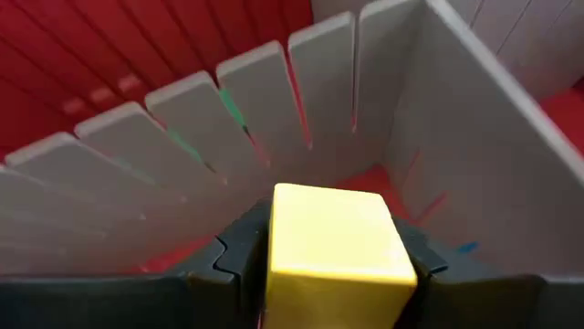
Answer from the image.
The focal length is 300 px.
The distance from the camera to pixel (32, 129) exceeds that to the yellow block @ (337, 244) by 22.2 centimeters.
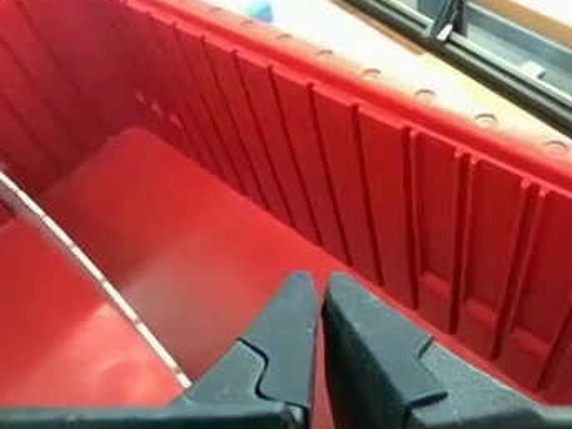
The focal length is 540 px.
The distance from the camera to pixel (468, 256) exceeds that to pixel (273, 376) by 17.0 centimeters.
